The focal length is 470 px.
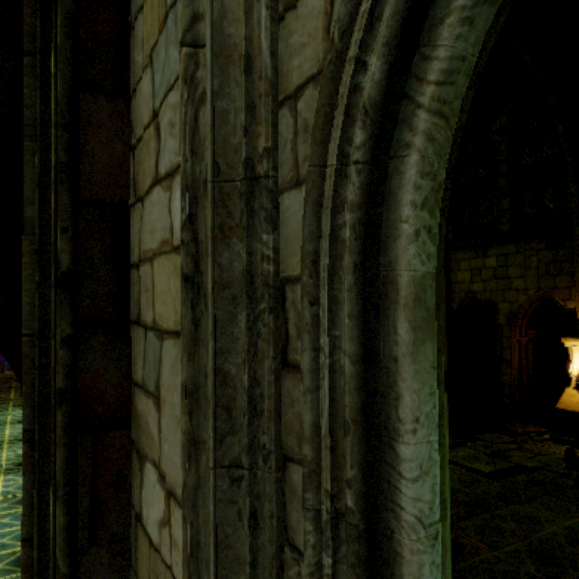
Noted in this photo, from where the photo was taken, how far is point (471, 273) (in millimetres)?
20225

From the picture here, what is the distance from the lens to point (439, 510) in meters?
1.52

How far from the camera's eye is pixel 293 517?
5.84 ft

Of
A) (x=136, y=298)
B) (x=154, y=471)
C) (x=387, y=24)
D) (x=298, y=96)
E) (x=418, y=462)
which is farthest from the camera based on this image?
(x=136, y=298)

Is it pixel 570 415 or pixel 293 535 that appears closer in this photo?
pixel 293 535

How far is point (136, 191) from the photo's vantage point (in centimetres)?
272

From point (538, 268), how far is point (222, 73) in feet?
60.1

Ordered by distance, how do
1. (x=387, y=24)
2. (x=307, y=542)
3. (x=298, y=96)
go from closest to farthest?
(x=387, y=24), (x=307, y=542), (x=298, y=96)

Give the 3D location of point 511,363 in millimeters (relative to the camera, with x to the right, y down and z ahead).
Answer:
(8654, 2896, 18515)

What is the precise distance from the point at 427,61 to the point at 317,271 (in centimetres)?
72

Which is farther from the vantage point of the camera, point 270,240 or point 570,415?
point 570,415

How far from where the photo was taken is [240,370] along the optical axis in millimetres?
1904

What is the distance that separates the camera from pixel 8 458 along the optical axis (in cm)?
1355

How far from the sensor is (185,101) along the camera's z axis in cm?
192

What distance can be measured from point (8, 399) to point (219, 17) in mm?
25480

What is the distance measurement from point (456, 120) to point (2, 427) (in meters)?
20.0

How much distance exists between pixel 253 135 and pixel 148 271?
96 centimetres

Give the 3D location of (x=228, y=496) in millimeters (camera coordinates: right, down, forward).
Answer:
(-244, 832, 1891)

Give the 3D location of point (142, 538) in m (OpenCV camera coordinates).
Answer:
(-0.79, 1.34, 2.53)

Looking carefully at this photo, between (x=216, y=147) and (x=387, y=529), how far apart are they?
1.54 m

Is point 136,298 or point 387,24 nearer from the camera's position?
point 387,24

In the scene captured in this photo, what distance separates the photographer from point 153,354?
240 cm

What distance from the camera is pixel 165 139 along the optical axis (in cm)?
219
